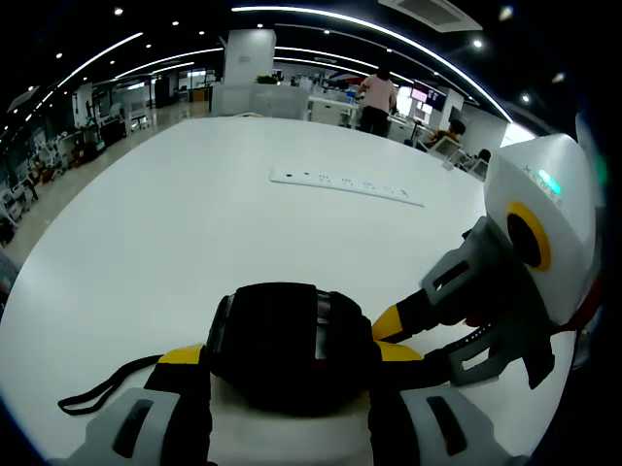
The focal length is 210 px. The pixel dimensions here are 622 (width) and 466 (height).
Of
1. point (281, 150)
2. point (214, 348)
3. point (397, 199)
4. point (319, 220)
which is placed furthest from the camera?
point (281, 150)

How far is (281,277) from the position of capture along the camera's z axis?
0.624 feet

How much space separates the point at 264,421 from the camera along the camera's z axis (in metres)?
0.100

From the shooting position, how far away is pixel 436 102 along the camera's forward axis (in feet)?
7.842

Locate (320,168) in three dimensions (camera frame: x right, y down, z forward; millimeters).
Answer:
(41, -153, 383)

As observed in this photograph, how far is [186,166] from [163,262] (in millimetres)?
244

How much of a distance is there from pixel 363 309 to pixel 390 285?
1.82 inches

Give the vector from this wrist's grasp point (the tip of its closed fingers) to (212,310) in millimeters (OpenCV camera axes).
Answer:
(-76, -6, 40)

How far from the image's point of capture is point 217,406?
102mm

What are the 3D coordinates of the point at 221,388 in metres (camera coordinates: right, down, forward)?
(-0.055, 0.100, 0.112)

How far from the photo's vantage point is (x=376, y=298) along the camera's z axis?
0.187 meters

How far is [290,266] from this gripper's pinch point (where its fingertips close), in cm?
9.5

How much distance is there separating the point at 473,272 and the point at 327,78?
641.1 cm

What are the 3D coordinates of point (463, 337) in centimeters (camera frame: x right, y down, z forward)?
(18.1, 10.0, 15.8)

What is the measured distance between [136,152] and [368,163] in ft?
2.057

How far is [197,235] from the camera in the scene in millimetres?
212

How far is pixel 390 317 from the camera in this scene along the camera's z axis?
0.125m

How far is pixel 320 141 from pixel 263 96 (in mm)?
503

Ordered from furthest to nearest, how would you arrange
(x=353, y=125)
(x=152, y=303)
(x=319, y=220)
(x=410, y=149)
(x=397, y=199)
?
(x=353, y=125), (x=410, y=149), (x=397, y=199), (x=319, y=220), (x=152, y=303)

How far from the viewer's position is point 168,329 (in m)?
0.134

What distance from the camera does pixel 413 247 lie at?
253 mm

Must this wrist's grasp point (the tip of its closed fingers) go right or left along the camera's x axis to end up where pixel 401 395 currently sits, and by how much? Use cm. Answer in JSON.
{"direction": "right", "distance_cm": 3.2}

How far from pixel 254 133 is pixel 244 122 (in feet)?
0.567

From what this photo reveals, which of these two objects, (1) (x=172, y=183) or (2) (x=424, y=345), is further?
(1) (x=172, y=183)

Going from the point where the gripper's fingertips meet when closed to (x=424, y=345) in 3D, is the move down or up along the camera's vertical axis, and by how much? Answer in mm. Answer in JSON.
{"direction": "down", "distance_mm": 35}

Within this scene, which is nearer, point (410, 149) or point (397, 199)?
point (397, 199)

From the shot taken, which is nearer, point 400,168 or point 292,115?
point 400,168
